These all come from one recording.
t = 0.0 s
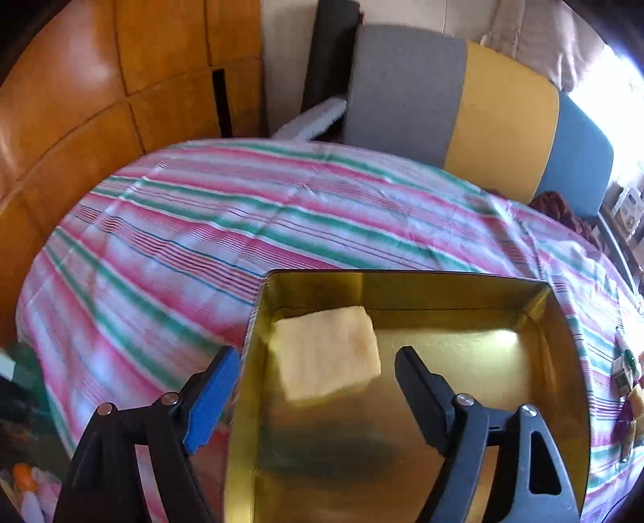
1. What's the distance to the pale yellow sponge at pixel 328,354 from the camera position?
6.0 inches
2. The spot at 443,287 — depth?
7.2 inches
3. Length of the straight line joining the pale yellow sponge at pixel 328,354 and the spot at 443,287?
4.3 inches
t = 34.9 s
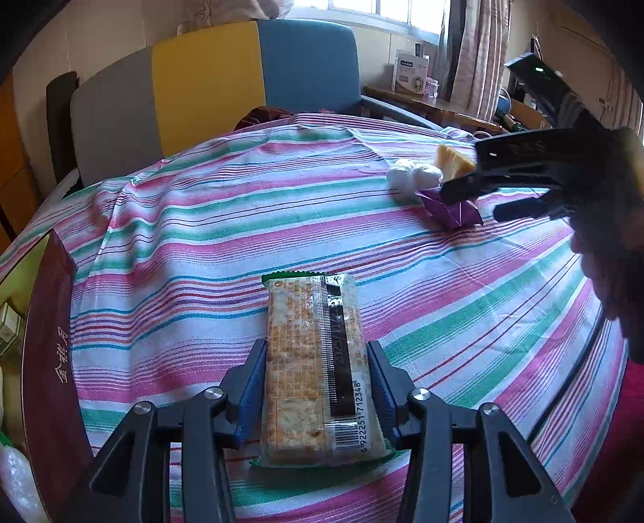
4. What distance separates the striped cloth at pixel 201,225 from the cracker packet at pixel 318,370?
6.4 inches
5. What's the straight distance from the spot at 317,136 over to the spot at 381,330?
12.1 inches
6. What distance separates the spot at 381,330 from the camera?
5.4 inches
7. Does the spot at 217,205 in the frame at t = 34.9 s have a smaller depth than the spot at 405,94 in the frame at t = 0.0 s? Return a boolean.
True
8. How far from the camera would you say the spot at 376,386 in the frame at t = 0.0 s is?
6.8 inches
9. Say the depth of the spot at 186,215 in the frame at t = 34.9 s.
7.9 inches
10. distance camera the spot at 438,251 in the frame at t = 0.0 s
9.9 inches
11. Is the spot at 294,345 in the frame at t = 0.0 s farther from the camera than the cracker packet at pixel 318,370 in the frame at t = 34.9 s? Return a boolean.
True
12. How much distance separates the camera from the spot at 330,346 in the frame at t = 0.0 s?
6.1 inches
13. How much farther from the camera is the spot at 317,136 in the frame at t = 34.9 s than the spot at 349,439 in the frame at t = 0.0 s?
6.8 inches
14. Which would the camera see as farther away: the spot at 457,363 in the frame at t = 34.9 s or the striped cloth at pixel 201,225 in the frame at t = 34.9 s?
The striped cloth at pixel 201,225 in the frame at t = 34.9 s
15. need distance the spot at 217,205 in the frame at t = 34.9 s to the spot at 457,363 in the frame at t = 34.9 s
9.1 inches
